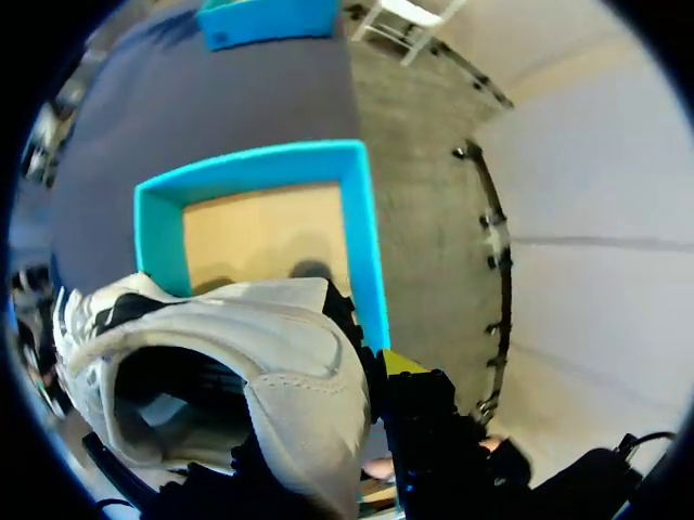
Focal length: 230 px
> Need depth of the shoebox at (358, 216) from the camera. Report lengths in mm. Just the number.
290
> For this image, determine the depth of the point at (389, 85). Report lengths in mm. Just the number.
1185
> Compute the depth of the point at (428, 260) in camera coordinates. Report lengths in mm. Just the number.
1340
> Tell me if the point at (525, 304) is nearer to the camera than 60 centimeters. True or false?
False.
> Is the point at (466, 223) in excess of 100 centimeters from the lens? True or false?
True.
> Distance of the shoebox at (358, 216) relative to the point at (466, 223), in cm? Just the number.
132.7
